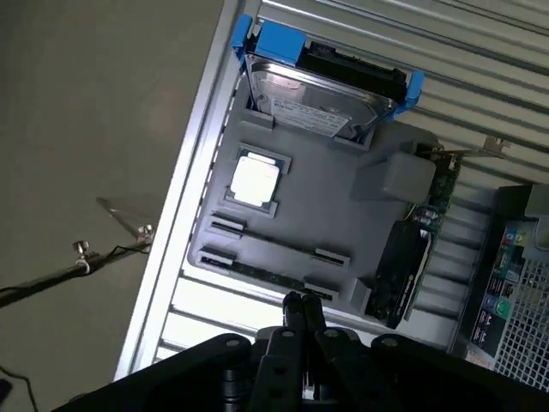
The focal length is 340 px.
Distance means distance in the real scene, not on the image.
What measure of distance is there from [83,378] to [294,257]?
1.288 meters

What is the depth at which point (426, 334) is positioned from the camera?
14.29 inches

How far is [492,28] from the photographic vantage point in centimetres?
35.7

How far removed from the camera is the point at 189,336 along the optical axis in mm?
363

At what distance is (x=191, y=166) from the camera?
0.362m

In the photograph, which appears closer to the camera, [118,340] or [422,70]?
[422,70]

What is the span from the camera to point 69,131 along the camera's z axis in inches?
47.98

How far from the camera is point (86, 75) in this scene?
1.218 m

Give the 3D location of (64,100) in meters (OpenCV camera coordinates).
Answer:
(-0.763, -0.397, 1.219)

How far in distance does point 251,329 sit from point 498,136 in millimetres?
337

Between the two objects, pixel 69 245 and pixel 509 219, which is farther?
pixel 69 245

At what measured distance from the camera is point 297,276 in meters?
0.350

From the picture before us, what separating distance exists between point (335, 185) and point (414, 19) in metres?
0.199

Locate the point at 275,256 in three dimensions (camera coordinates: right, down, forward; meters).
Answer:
(0.002, 0.048, 0.350)

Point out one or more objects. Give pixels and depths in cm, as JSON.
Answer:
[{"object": "ram", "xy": [257, 272], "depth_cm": 34.0}, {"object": "upright green expansion card", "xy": [442, 187], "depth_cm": 28.5}, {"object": "grey parts holder", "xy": [330, 207], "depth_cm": 34.9}, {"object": "hard drive", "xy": [313, 99], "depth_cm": 23.3}, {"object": "square silver processor chip", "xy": [256, 180], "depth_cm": 33.6}]

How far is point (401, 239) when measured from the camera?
30.1cm

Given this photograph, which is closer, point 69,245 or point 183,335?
point 183,335

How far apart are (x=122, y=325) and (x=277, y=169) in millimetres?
1160
